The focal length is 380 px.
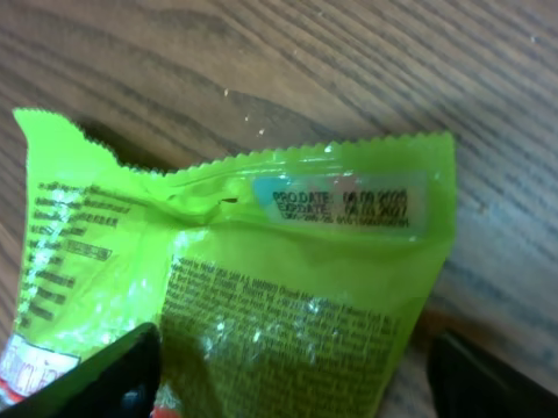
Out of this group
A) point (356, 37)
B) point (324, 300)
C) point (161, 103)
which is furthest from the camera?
point (161, 103)

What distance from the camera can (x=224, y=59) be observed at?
130 mm

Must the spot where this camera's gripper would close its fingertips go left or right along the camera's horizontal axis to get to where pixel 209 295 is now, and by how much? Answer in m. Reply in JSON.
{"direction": "left", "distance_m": 0.022}

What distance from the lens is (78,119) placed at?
0.15 metres

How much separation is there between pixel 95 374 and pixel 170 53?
11.0cm

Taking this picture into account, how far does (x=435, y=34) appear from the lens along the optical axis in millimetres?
110

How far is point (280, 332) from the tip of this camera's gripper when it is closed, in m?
0.004

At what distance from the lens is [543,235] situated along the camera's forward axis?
0.10m

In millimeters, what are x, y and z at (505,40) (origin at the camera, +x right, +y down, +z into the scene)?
(65, -48, 104)

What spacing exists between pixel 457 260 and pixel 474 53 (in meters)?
0.06

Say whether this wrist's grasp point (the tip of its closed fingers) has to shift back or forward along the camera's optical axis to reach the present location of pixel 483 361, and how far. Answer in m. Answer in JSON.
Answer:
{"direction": "back", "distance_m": 0.024}

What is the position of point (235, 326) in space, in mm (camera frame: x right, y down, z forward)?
(-11, 31, 99)

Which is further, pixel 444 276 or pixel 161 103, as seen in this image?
pixel 161 103

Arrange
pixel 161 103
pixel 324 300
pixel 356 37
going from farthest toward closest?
1. pixel 161 103
2. pixel 356 37
3. pixel 324 300

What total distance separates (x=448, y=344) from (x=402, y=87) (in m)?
0.07

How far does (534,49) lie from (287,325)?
0.334 feet

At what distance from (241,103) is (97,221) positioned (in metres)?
0.06

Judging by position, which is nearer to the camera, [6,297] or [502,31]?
[502,31]

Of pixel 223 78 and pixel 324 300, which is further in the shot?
pixel 223 78

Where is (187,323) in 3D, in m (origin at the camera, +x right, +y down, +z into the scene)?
(-0.025, 0.031, 0.104)

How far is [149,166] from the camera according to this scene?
5.41 inches

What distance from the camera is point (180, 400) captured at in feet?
0.34

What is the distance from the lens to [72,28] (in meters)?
0.15

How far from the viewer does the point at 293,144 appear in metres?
0.12

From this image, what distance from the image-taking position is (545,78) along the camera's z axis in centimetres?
10.1

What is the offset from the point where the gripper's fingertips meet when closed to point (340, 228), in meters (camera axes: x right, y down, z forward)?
(0.012, -0.030, 0.001)

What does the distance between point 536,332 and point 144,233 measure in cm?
11.5
